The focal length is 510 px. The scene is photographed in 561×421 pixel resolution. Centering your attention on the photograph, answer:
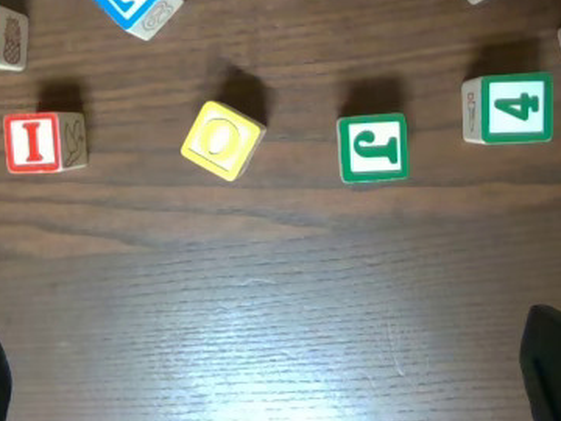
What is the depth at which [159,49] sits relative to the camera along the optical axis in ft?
0.860

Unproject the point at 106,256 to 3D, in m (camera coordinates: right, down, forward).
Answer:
(-0.099, 0.026, 0.284)

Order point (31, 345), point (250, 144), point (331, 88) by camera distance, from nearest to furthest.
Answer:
point (250, 144), point (331, 88), point (31, 345)

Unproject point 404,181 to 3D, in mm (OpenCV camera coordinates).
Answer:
(63, -15, 265)

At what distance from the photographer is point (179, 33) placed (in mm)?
260

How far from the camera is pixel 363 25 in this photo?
25.4 cm

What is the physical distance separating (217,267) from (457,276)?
0.127 m

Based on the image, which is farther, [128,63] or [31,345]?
[31,345]

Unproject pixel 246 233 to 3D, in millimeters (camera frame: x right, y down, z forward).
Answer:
(-19, 12, 276)

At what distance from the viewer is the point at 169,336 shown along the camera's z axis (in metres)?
0.289

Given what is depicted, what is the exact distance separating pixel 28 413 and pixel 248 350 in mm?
144

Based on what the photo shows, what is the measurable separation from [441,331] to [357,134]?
119 millimetres

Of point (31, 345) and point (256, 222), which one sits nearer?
point (256, 222)

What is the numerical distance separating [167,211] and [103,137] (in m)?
0.054

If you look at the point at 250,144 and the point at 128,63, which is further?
the point at 128,63

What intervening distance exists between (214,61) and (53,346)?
19.1cm

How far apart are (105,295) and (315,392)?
0.427 feet

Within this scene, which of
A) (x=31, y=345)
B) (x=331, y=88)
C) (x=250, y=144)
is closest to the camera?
(x=250, y=144)

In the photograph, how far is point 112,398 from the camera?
0.298 metres

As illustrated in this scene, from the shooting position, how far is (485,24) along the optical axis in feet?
0.819

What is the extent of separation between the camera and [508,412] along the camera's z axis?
281 mm

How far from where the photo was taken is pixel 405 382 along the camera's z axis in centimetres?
28.2

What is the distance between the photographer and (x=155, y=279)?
284mm
